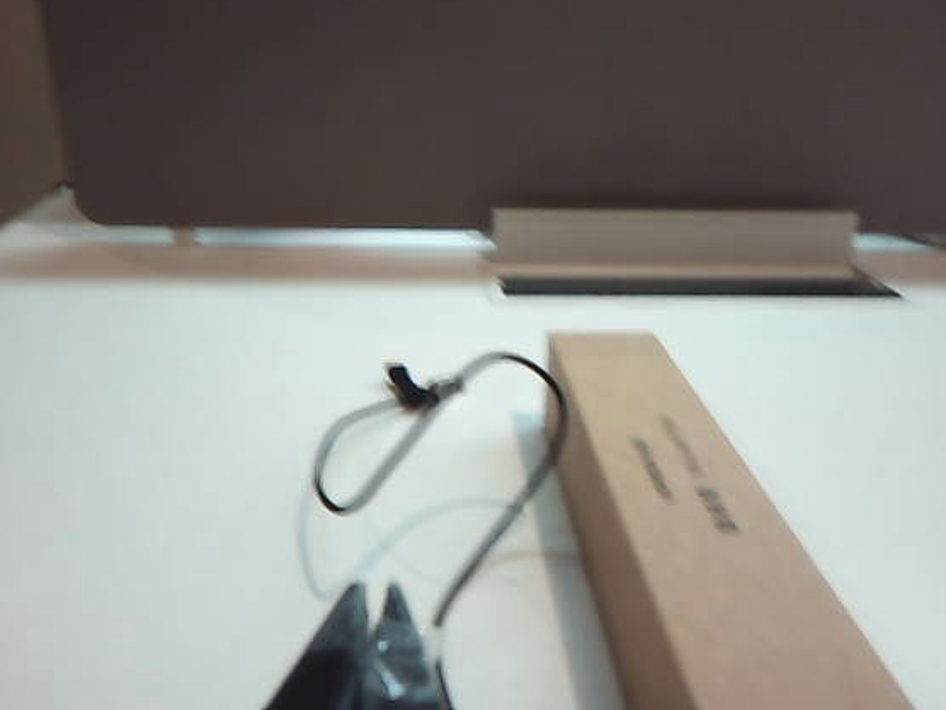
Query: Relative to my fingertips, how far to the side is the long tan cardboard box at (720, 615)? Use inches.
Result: 3.9 in to the right or so.
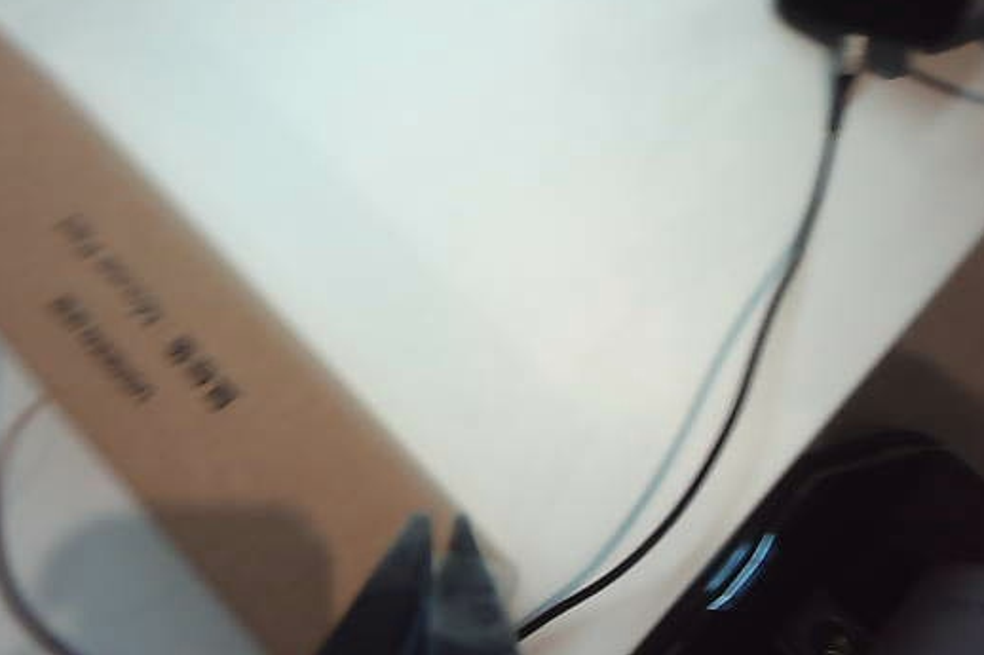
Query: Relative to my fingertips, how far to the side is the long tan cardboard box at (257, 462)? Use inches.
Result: 3.1 in to the left or so.
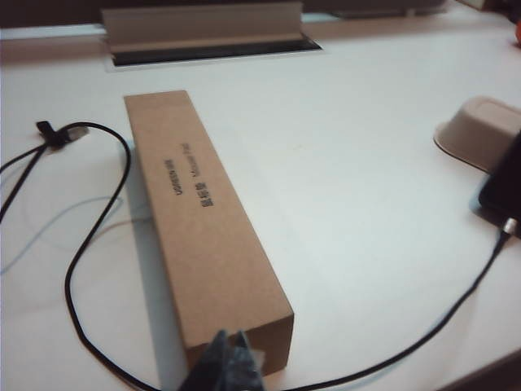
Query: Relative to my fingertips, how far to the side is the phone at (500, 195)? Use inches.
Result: 9.8 in to the right or so.
